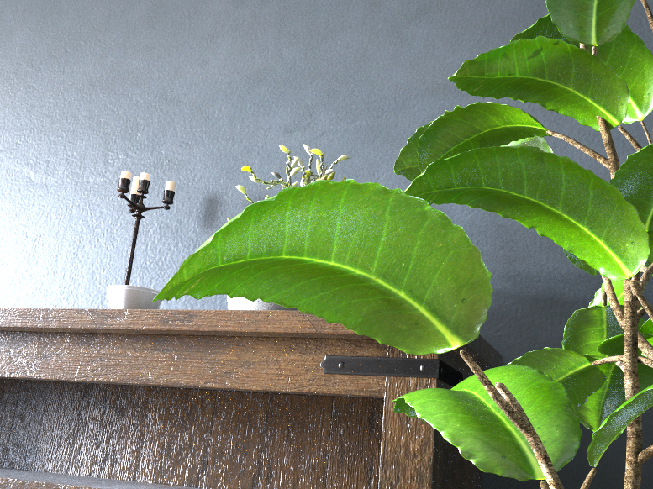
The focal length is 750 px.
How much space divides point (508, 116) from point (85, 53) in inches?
67.6

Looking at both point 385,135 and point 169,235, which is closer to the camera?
point 385,135

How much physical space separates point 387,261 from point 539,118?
129 centimetres

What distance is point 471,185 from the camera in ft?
2.49

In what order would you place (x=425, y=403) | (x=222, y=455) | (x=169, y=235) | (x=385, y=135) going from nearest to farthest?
(x=425, y=403) < (x=222, y=455) < (x=385, y=135) < (x=169, y=235)

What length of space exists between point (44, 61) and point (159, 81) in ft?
1.55

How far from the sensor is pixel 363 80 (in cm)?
193

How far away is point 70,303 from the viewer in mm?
2073

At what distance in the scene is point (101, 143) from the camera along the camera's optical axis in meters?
2.21

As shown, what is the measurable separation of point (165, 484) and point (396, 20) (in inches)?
50.7

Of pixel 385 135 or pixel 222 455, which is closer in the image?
pixel 222 455

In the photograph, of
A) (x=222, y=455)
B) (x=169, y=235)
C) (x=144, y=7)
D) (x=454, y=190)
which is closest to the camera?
(x=454, y=190)

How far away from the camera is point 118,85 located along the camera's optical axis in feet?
7.38

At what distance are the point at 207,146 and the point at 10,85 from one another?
2.71 ft

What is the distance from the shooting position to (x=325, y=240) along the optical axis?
1.69 feet

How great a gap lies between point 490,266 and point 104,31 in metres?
1.45

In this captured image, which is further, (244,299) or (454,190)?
(244,299)

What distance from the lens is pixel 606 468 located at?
1.46 metres

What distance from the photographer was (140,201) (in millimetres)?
1911

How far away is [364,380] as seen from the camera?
49.1 inches

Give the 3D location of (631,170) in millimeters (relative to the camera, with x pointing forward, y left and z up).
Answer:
(719, -298, 72)

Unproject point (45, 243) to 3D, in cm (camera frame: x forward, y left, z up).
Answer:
(217, 81, 0)

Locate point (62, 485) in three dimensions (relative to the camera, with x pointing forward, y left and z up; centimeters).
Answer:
(145, 50, -46)
